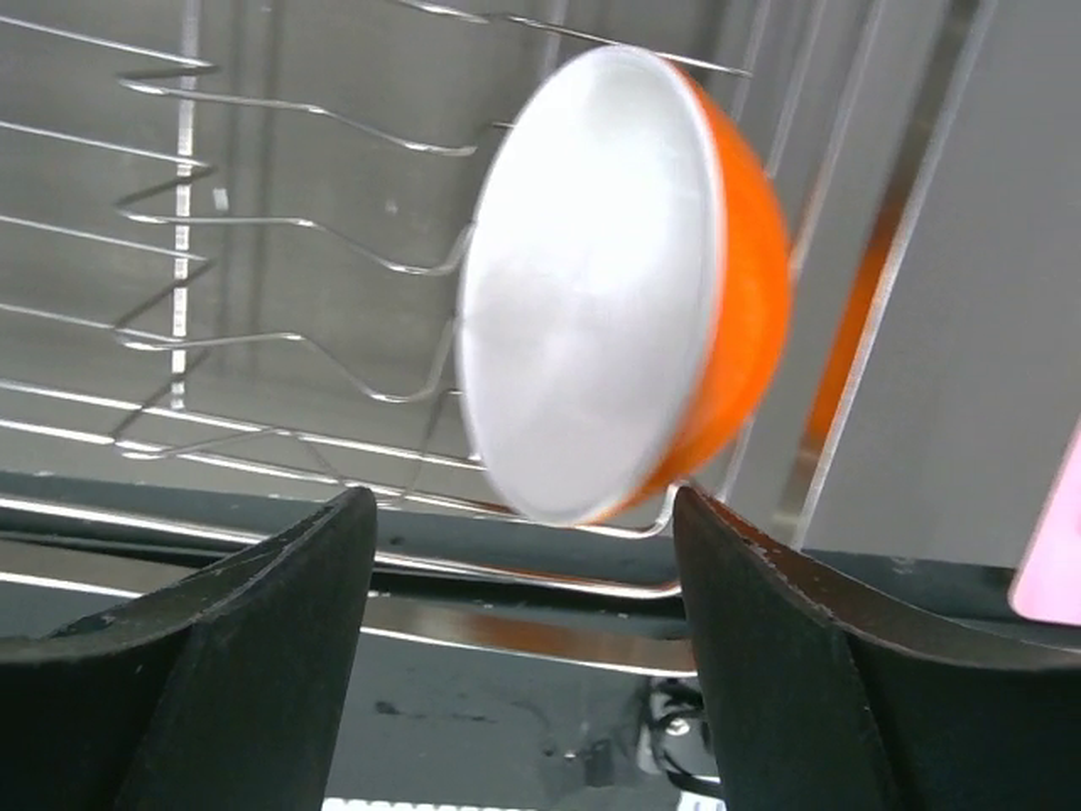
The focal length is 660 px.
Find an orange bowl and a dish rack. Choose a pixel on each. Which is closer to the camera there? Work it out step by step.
Orange bowl: pixel (625, 289), depth ~ 14.9 cm
Dish rack: pixel (404, 267), depth ~ 24.7 cm
Compare the depths: 14.9 < 24.7
Closer: orange bowl
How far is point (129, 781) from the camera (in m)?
0.06
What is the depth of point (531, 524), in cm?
28.8
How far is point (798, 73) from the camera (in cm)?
23.3
